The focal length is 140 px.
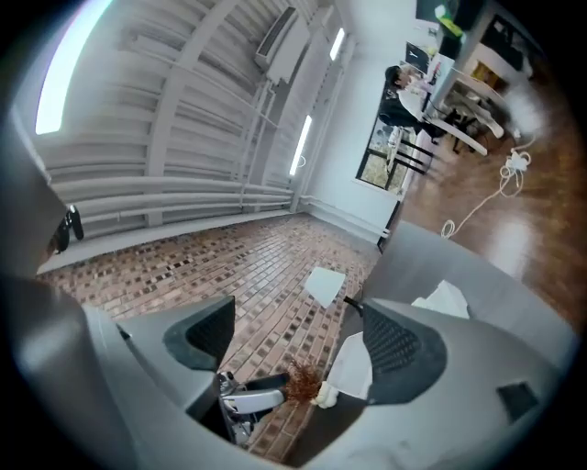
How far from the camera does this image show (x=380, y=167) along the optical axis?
9.717 feet

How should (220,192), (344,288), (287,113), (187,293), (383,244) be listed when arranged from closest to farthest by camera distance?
(187,293), (344,288), (220,192), (287,113), (383,244)

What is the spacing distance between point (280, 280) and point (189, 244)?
88.4 cm

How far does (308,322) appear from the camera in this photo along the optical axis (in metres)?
0.80

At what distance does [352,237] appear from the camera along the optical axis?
316.8cm

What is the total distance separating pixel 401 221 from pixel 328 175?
121.01 inches

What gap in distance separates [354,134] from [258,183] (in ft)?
9.16

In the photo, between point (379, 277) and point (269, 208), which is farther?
point (269, 208)

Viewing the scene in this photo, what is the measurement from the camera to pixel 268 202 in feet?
8.37

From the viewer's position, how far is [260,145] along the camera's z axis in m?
2.06

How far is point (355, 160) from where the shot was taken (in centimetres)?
308.0

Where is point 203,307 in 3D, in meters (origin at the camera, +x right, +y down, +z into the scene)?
(-0.048, 0.039, 0.060)

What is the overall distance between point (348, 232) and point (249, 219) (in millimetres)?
2546

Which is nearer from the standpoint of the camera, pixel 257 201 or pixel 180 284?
pixel 180 284

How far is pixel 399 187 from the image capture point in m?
2.83

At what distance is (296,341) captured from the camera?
0.65m

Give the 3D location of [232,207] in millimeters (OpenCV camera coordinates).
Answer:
(-1095, -432, 2286)

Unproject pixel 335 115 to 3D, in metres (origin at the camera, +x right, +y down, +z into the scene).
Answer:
(1.087, -3.145, 2.961)

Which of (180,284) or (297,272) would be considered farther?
(297,272)

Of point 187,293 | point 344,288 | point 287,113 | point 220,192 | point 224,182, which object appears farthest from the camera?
point 287,113

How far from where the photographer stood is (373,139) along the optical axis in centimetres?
285.3

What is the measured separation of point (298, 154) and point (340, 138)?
5.581ft

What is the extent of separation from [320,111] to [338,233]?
2958 millimetres
